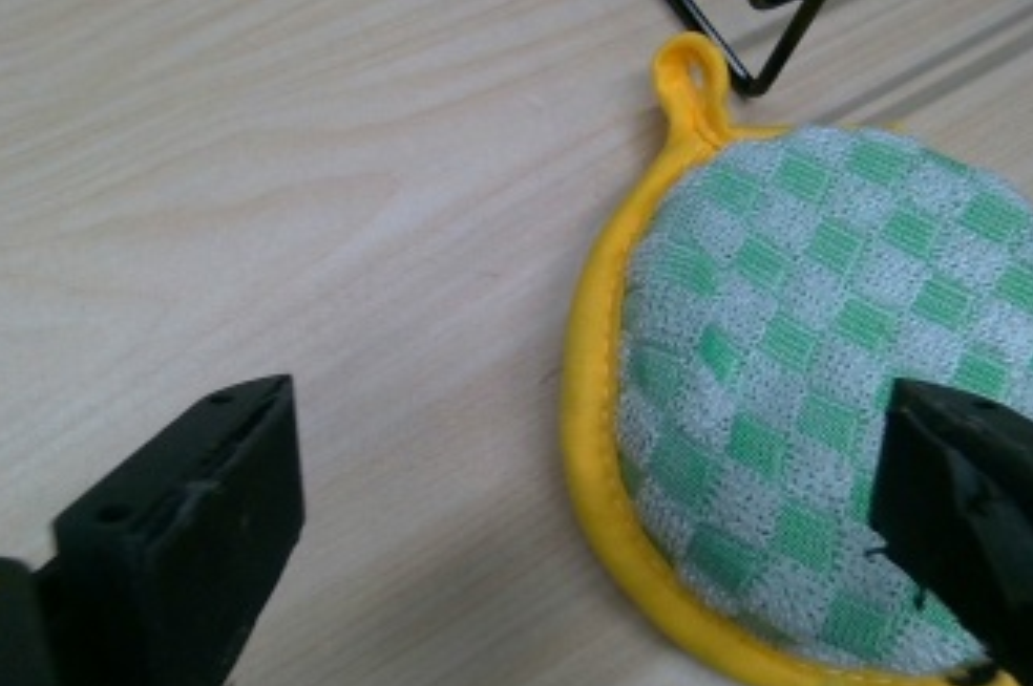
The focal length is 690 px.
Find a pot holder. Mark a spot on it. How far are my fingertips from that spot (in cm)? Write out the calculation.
Where the fingertips would meet: at (584, 420), depth ≈ 11.4 cm
Pot holder: at (820, 262), depth ≈ 12.7 cm
Ahead = object depth − fingertip depth = 12.7 − 11.4 = 1.3 cm
Right of the fingertips ≈ 4.5 cm
Down from the fingertips ≈ -2.8 cm
Total distance = √(ahead² + right² + down²) = √(1.3² + 4.5² + (-2.8)²) = 5.5 cm
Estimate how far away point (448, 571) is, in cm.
13.7
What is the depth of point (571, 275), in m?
0.157
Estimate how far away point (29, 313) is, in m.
0.144
